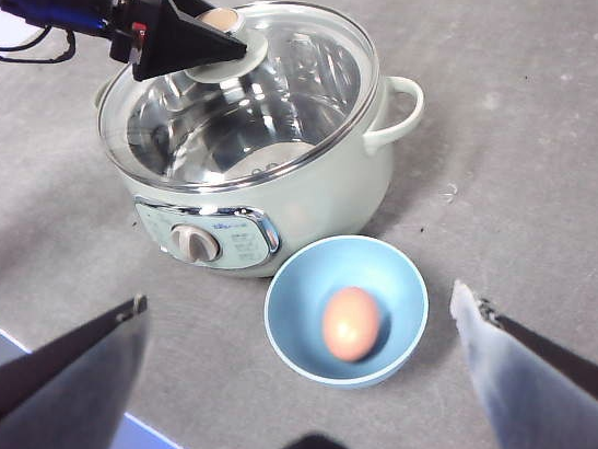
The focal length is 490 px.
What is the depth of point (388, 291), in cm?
40.0
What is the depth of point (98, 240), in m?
0.523
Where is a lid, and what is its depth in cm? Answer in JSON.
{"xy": [197, 129], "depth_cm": 50.7}
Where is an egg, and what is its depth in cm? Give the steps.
Position in the image: (350, 318)
Edge pixels: (350, 287), (350, 360)
Apparent size = 360 − 287 = 73 px
True size ≈ 5.5 cm
Distance from the camera = focal length × true size / apparent size = 490 × 5.5 / 73 = 36.9 cm
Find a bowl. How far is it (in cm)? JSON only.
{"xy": [336, 263], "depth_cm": 40.8}
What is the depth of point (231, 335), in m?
0.422
